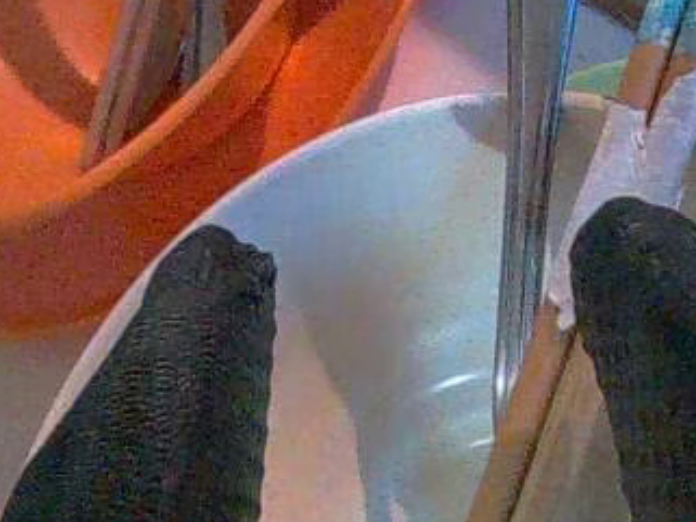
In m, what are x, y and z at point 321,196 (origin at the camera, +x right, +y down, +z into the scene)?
(-0.005, -0.012, 0.157)

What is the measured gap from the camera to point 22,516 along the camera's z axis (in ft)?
0.213

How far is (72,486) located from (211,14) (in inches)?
9.33

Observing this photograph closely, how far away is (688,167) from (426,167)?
0.160ft

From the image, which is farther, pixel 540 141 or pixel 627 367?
pixel 540 141

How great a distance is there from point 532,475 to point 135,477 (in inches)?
2.54

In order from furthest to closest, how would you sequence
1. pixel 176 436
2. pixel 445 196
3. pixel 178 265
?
1. pixel 445 196
2. pixel 178 265
3. pixel 176 436

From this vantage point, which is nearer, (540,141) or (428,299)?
(540,141)

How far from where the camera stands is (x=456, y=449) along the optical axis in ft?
0.552

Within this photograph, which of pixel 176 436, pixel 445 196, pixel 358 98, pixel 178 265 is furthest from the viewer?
pixel 358 98

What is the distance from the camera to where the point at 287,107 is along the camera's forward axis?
264 mm

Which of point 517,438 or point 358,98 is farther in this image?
point 358,98

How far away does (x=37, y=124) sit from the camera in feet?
0.981

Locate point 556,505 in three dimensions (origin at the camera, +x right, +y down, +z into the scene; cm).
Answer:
(2.7, 3.2, 11.5)

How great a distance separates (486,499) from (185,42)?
0.685 ft

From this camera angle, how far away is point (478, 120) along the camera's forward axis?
0.487ft

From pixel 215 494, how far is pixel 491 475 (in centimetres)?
5.6

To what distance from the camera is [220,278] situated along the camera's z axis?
0.090 metres

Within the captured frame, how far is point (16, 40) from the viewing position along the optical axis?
1.025 feet

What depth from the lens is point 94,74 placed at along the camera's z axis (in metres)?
0.312

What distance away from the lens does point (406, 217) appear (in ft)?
0.516

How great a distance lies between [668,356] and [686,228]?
1.9cm

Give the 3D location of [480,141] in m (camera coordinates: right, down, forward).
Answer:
(0.023, -0.021, 0.150)
